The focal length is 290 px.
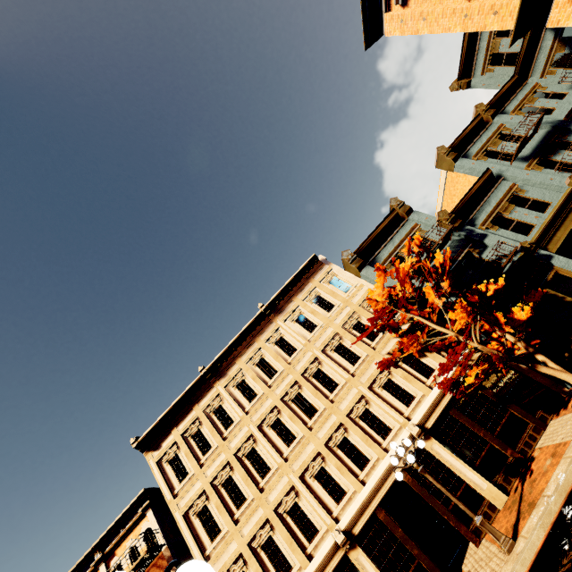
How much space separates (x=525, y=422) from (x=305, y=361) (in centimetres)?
949

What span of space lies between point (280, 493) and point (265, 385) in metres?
4.77

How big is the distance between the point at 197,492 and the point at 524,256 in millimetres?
19455

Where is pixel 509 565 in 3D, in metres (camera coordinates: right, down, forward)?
(5.71, 7.13, 7.30)

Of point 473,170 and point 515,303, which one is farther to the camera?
point 473,170

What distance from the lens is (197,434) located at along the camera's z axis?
50.2ft

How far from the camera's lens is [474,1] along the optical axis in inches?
467

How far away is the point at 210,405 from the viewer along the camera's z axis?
51.9 ft

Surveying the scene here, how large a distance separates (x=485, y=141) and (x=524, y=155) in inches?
97.3

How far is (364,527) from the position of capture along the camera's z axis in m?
11.1

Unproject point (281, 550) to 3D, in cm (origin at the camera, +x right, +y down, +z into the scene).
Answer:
(-20, 1073, 1162)

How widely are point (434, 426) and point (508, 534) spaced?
13.0ft

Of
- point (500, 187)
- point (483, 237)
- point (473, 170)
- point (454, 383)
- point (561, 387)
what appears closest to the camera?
point (454, 383)

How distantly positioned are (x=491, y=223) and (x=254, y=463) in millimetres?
17675

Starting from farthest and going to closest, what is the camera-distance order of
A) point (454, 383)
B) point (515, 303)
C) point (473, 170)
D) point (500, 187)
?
point (473, 170) > point (500, 187) > point (515, 303) > point (454, 383)

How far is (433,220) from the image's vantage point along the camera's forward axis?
17.0 m

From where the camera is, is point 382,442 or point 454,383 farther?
point 382,442

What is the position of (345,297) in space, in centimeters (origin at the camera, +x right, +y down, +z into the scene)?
(350, 66, 1684)

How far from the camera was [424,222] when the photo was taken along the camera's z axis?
56.5 feet

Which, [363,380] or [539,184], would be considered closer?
[363,380]

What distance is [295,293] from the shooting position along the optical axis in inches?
708

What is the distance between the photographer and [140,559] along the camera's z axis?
1275cm

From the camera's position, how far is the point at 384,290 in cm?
1338
